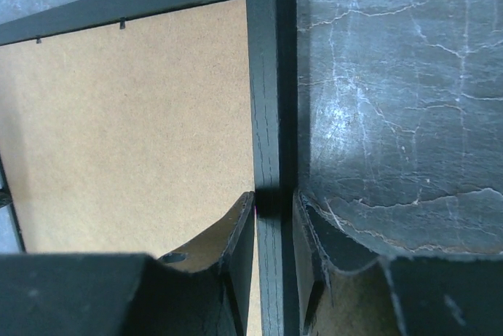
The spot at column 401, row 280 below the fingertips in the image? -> yes
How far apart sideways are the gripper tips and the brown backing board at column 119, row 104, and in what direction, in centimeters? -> left 11.0
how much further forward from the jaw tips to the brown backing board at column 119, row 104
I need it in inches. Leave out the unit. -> 3.5
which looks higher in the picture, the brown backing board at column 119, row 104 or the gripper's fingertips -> the brown backing board at column 119, row 104
